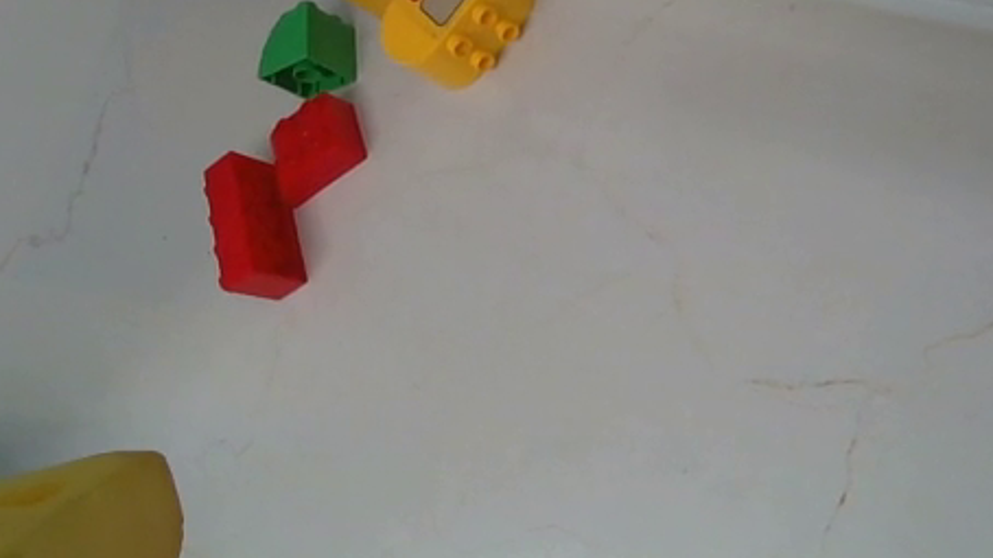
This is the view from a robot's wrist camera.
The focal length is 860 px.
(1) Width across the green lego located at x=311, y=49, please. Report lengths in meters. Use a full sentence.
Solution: A grasp on the green lego located at x=311, y=49 requires a jaw opening of about 0.042 meters.
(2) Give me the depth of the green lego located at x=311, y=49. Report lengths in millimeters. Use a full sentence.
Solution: The green lego located at x=311, y=49 is at a depth of 382 millimeters.
